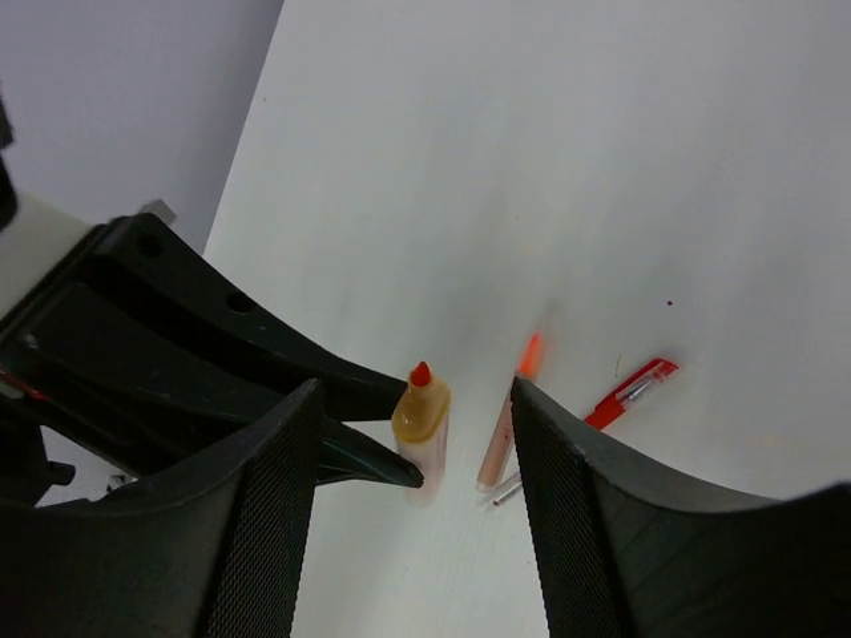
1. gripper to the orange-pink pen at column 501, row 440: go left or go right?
right
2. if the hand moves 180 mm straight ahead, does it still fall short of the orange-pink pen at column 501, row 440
no
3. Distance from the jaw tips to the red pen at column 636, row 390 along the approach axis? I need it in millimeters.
74
